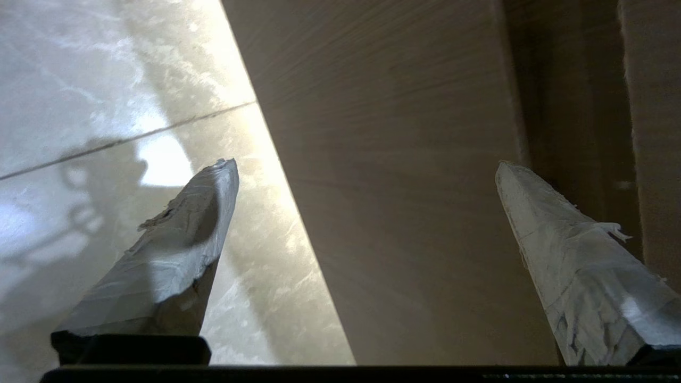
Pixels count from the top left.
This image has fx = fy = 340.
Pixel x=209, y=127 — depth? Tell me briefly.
The scene depth at pixel x=209, y=127 is 0.529 m.
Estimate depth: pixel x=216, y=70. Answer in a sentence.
Relative to the camera, pixel x=216, y=70 sits at a depth of 0.528 m.
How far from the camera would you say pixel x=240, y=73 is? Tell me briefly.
Along the camera's viewing axis, pixel x=240, y=73 is 0.545 m out.
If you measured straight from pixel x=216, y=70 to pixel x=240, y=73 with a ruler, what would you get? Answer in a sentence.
The real-world distance between pixel x=216, y=70 and pixel x=240, y=73 is approximately 0.036 m.
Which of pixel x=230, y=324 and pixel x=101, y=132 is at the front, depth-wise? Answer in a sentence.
Of pixel x=101, y=132 and pixel x=230, y=324, the one nearer the lens is pixel x=101, y=132.
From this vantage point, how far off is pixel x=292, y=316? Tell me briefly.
Pixel x=292, y=316 appears at a camera distance of 0.607 m.
